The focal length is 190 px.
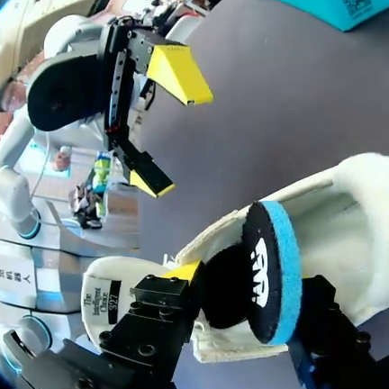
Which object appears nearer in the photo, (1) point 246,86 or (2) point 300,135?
(2) point 300,135

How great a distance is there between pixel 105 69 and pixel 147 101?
0.66m

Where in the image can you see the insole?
(264, 272)

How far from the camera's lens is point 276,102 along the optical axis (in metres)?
0.19

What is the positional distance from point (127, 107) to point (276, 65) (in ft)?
0.63

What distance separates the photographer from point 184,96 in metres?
0.09

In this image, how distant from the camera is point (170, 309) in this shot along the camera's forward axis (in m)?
0.07

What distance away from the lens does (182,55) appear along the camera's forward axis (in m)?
0.09

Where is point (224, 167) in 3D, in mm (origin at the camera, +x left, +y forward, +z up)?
(-41, 254, 37)

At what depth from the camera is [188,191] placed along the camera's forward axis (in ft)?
1.08

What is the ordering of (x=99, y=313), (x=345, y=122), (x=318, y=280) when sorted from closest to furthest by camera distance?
(x=318, y=280) < (x=99, y=313) < (x=345, y=122)

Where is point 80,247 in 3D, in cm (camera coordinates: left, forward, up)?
(51.0, 70.0, -22.3)

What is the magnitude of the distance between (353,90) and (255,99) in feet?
0.42

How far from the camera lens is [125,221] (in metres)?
2.11

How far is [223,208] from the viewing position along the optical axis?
0.25 metres

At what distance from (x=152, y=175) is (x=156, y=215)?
0.976 ft

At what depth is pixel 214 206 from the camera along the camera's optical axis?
10.36 inches

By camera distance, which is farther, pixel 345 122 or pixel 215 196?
pixel 215 196
